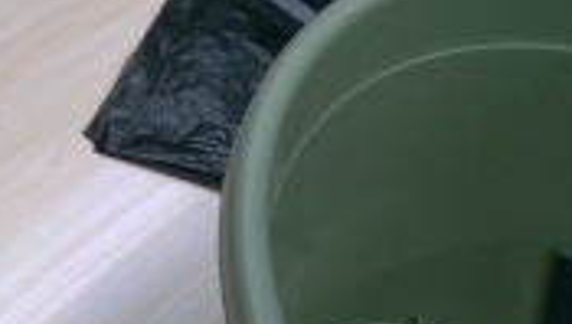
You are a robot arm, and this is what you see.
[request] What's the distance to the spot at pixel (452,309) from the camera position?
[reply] 304 millimeters
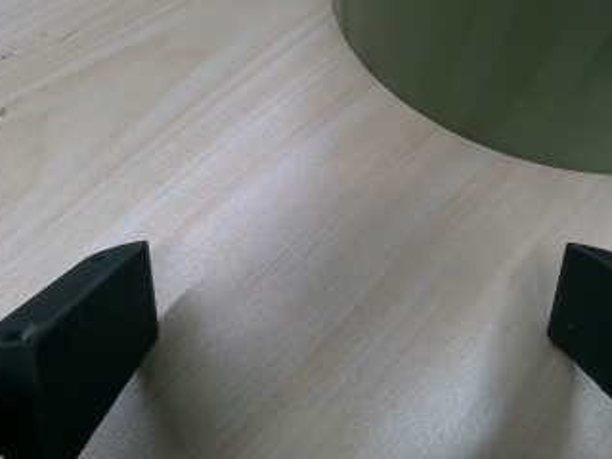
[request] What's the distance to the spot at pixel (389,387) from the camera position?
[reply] 92 millimeters
